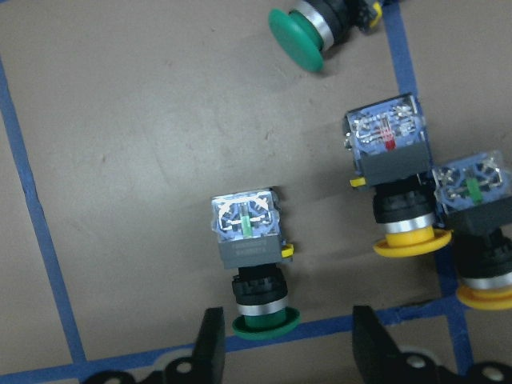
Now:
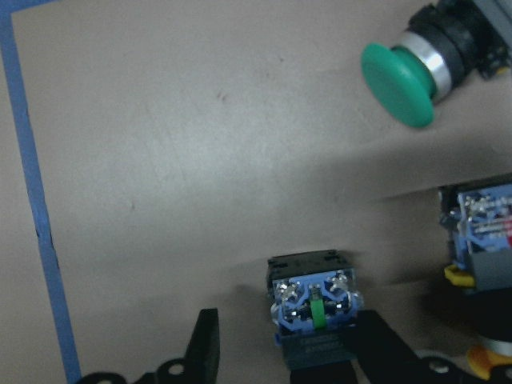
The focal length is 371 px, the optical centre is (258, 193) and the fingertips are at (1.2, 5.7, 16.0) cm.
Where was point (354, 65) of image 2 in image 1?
[267, 30]
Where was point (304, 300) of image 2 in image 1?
[235, 215]
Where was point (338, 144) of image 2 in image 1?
[263, 93]
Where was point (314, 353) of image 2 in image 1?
[243, 256]
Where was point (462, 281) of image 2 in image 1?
[358, 182]
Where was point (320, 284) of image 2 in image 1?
[246, 203]
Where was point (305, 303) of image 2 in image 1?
[236, 218]
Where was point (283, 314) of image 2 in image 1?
[220, 225]
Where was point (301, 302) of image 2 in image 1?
[233, 217]
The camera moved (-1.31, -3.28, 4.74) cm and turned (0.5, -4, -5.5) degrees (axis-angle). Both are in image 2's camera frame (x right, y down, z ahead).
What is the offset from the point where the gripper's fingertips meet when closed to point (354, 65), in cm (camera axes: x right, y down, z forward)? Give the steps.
Same point in image 1: (267, 30)
Lens distortion: small
Without the rotation = (267, 30) rotated by (-0.5, 4, 5.5) degrees = (308, 36)
Disparity in x = 308 - 354 = -46 px
Pixels from centre = 308 - 258 = 50 px
Depth = (focal length × move right - pixels from centre × move ahead) / disparity = (371 × (-1.31) - 50 × 4.74) / (-46) = (-486.01 - 237) / (-46) = -723.01 / (-46) = 15.7 cm
Right of the camera = (x - centre x) × depth / focal length = (354 - 258) × 15.7 / 371 = 4.1 cm
Down from the camera = (y - centre y) × depth / focal length = (65 - 193) × 15.7 / 371 = -5.4 cm
Offset = (right, down, depth) - fingertips = (4.1, -5.4, 15.7) - (1.2, 5.7, 16.0) = (2.9, -11.1, -0.3) cm
Between the fingers? no
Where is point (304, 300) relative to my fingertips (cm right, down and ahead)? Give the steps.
Same point in image 1: (235, 215)
Lens distortion: small
Without the rotation = (235, 215) rotated by (-0.5, 4, 5.5) degrees = (259, 217)
Disparity in y = 217 - 300 = -83 px
Pixels from centre = 217 - 193 = 24 px
Depth = (focal length × move down - pixels from centre × move ahead) / disparity = (371 × (-3.28) - 24 × 4.74) / (-83) = (-1216.88 - 113.76) / (-83) = -1330.64 / (-83) = 16.0 cm
Right of the camera = (x - centre x) × depth / focal length = (304 - 258) × 16.0 / 371 = 2.0 cm
Down from the camera = (y - centre y) × depth / focal length = (300 - 193) × 16.0 / 371 = 4.6 cm
Offset = (right, down, depth) - fingertips = (2.0, 4.6, 16.0) - (1.2, 5.7, 16.0) = (0.8, -1.1, 0.0) cm
Between the fingers? maybe
